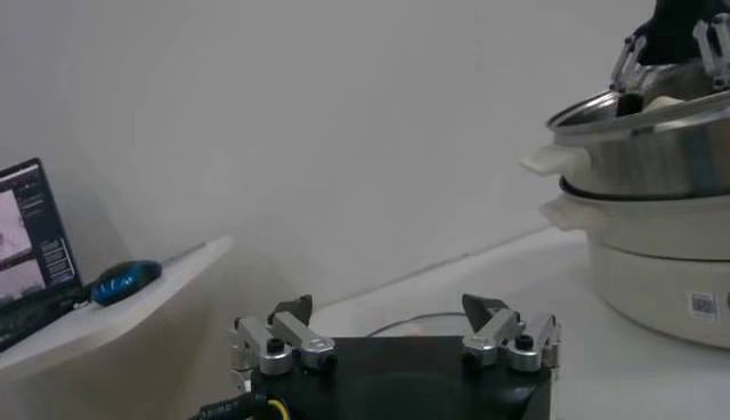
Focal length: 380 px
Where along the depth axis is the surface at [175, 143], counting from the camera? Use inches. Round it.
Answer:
27 in
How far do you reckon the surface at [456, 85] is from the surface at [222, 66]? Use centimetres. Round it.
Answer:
41 cm
